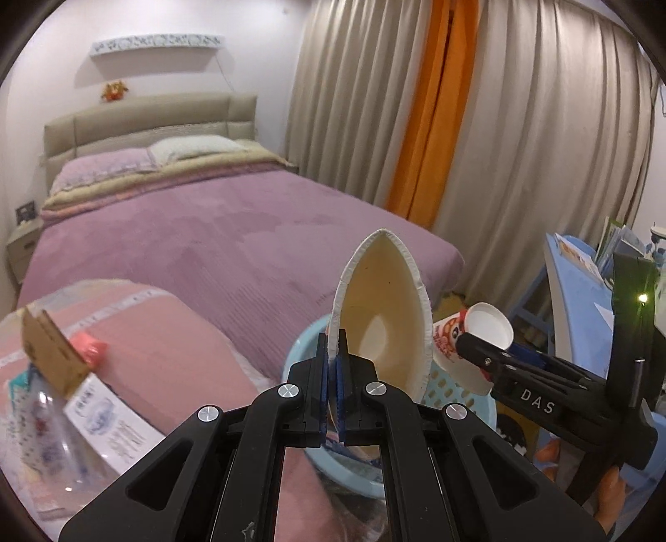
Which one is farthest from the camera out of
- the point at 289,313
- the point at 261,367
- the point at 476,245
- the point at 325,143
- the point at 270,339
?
the point at 325,143

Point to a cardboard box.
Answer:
(50, 355)

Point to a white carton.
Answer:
(113, 421)

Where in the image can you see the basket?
(300, 355)

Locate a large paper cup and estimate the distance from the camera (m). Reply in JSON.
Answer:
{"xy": [387, 317], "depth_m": 0.143}

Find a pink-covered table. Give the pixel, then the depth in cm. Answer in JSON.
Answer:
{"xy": [167, 346], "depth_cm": 22.1}

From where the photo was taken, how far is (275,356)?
47.3 centimetres

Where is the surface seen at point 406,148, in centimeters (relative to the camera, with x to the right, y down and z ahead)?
(52.5, -92.5, 163.3)

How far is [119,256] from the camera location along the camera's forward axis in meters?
0.615

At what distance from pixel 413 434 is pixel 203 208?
1168 millimetres

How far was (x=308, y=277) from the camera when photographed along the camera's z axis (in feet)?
2.316

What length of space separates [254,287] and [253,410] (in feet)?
1.935

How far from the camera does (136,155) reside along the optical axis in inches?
42.70

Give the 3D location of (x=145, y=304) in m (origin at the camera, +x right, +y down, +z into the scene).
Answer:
(-0.232, 0.033, 0.253)

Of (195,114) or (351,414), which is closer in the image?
(351,414)

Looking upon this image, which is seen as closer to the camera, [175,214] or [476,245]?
[175,214]

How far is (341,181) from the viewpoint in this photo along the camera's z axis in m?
2.110

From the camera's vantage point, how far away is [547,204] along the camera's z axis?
108.7 cm

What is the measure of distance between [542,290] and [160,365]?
1855 millimetres

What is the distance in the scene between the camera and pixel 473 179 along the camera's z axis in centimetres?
139.6

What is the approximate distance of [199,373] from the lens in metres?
0.209

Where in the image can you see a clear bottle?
(46, 438)

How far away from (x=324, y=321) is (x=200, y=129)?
2089 mm
